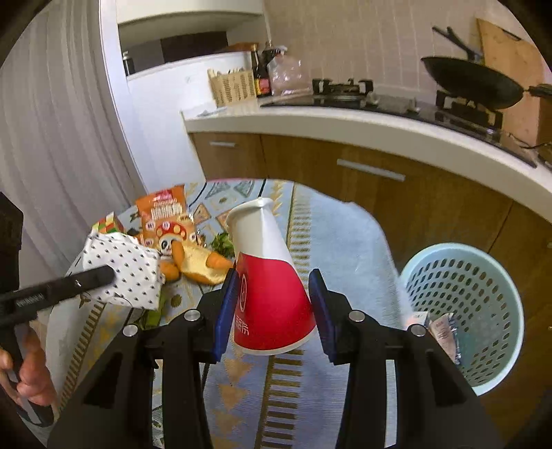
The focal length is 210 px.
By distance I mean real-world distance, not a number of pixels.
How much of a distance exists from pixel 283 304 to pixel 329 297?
24 mm

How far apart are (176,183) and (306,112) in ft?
1.983

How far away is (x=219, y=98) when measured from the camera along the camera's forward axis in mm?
732

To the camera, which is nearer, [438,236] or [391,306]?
[391,306]

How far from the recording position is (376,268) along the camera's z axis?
22.1cm

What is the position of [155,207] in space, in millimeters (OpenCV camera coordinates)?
(-166, -23, 261)

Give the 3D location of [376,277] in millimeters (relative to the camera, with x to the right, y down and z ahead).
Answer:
(113, 59, 212)

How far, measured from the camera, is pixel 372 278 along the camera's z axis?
214mm

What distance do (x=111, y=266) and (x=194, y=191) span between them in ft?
0.947

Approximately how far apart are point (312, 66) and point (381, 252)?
0.979m

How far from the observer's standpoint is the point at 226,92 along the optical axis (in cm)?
71.2

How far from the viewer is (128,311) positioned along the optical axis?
21.5cm

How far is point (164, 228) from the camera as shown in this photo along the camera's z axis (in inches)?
10.73

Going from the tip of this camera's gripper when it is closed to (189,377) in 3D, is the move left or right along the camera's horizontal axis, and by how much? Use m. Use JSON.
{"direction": "left", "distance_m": 0.027}

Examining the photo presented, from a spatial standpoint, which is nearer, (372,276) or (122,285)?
(122,285)

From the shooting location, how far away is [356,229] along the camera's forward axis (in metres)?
0.271

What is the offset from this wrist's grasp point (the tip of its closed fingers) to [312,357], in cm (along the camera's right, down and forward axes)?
(3.2, 8.4, 3.5)

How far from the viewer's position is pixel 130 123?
21.50 inches

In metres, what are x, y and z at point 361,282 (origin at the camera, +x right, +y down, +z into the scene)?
(0.095, 0.063, 0.214)

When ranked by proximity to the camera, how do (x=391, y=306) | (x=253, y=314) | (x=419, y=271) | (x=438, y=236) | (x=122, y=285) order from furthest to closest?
(x=438, y=236)
(x=419, y=271)
(x=391, y=306)
(x=122, y=285)
(x=253, y=314)

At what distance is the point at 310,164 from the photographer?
1.551ft

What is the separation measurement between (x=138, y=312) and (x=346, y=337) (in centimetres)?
25.8

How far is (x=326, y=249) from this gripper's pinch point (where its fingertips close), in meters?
0.142

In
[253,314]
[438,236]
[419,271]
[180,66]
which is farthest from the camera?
[180,66]

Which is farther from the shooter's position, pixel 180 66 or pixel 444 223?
pixel 180 66

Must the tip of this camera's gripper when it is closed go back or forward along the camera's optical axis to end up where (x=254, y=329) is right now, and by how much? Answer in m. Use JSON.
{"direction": "back", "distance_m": 0.030}

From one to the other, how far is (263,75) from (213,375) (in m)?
1.022
